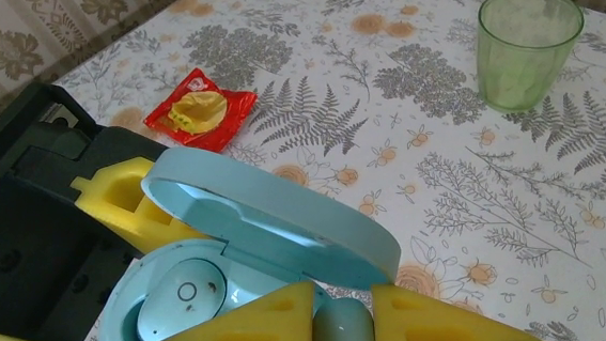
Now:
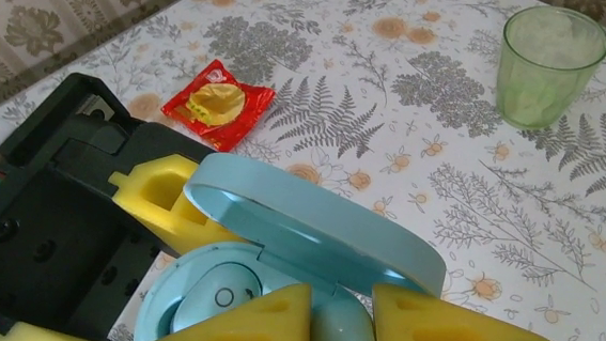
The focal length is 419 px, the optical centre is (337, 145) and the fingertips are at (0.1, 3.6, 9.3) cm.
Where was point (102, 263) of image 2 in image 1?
[72, 271]
